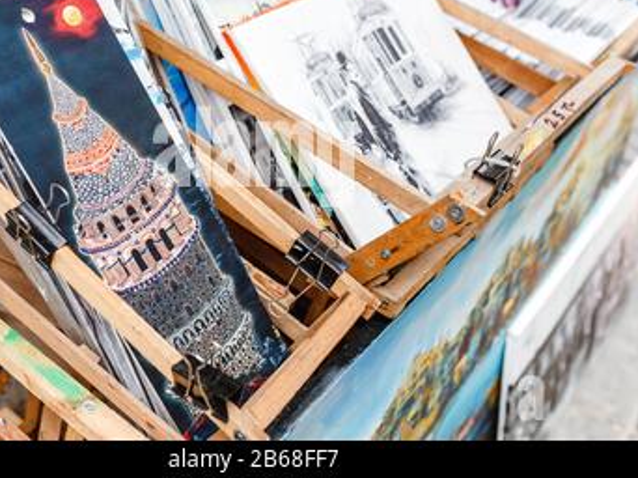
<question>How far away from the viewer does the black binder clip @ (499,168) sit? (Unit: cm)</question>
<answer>~95.8 cm</answer>
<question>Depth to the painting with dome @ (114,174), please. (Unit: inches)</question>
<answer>~38.3 in</answer>
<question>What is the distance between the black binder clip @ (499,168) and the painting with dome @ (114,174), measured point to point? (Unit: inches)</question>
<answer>~11.4 in</answer>
